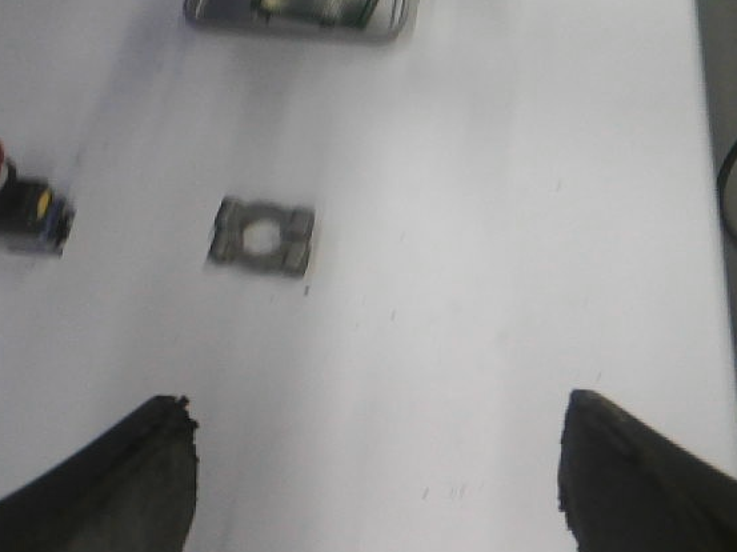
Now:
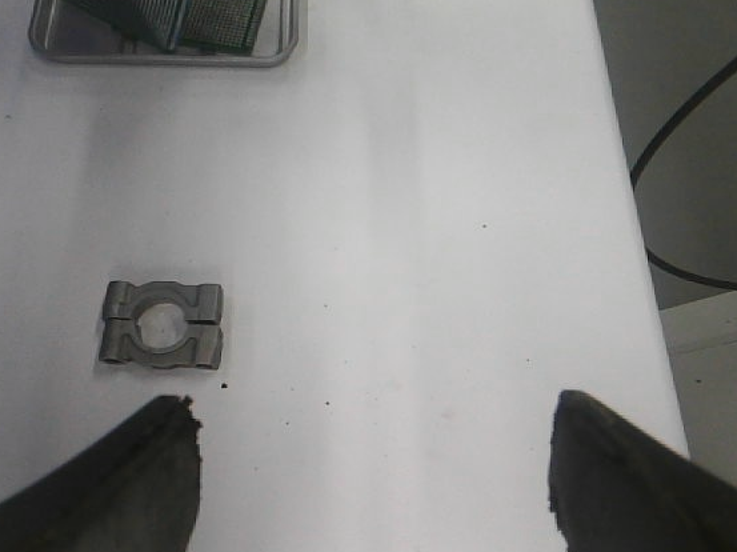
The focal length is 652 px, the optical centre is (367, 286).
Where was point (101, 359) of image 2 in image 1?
[210, 258]
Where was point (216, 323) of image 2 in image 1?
[305, 241]
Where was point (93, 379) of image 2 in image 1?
[203, 273]
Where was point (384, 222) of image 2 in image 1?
[460, 175]
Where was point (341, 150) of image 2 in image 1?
[430, 113]
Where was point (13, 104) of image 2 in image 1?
[166, 59]
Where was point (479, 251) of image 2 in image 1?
[543, 207]
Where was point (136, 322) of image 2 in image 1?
[241, 232]
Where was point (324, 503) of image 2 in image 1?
[378, 396]
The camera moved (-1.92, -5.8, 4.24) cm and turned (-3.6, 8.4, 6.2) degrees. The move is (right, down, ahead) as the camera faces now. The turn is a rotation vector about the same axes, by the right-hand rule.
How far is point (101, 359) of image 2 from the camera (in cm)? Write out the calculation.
Match in image 1: (210, 258)
Lens distortion: small
With the camera's turn undone = (210, 258) rotated by (3.6, -8.4, -6.2) degrees = (99, 238)
Parallax in y = 238 - 359 = -121 px
Pixels from centre = 238 - 286 = -48 px
Depth = (focal length · move down - pixels from centre · move ahead) / parallax = (652 · (-5.8) - (-48) · 4.24) / (-121) = (-3781.6 - (-203.52)) / (-121) = -3578.08 / (-121) = 29.6 cm
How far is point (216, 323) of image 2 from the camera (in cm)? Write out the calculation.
Match in image 1: (305, 241)
Lens distortion: small
With the camera's turn undone = (305, 241) rotated by (3.6, -8.4, -6.2) degrees = (199, 210)
Parallax in y = 210 - 323 = -113 px
Pixels from centre = 210 - 286 = -76 px
Depth = (focal length · move down - pixels from centre · move ahead) / parallax = (652 · (-5.8) - (-76) · 4.24) / (-113) = (-3781.6 - (-322.24)) / (-113) = -3459.36 / (-113) = 30.6 cm
